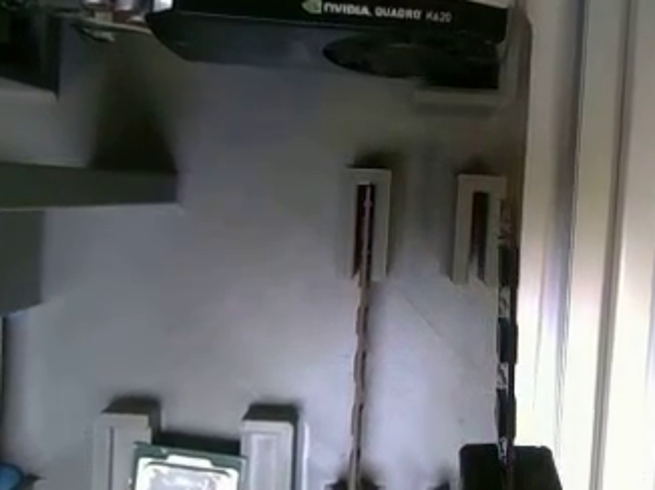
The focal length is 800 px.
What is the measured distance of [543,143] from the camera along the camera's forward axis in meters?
0.267

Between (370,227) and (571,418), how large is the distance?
0.327 ft

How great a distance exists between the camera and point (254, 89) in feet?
0.883

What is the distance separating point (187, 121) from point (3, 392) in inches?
4.36

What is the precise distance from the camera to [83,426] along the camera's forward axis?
28.6 centimetres

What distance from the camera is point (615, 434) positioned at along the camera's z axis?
27.4 cm

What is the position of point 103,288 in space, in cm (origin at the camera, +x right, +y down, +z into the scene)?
(-7.4, 1.4, 28.0)

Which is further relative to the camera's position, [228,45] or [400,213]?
[400,213]

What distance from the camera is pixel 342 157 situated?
26.8 cm

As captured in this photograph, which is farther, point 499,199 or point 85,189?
point 499,199

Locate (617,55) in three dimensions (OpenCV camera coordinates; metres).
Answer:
(0.100, -0.066, 0.262)

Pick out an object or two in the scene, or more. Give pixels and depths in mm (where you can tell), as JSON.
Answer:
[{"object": "ram", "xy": [505, 340]}, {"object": "grey holder", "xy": [270, 468], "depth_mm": 271}]

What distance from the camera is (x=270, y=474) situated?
0.271 metres

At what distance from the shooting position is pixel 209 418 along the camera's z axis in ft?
0.920

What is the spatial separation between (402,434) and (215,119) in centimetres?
12.4

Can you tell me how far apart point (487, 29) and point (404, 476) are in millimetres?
158

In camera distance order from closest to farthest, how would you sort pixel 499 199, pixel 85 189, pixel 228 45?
pixel 85 189 < pixel 228 45 < pixel 499 199

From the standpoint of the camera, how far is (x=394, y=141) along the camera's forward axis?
0.266 meters
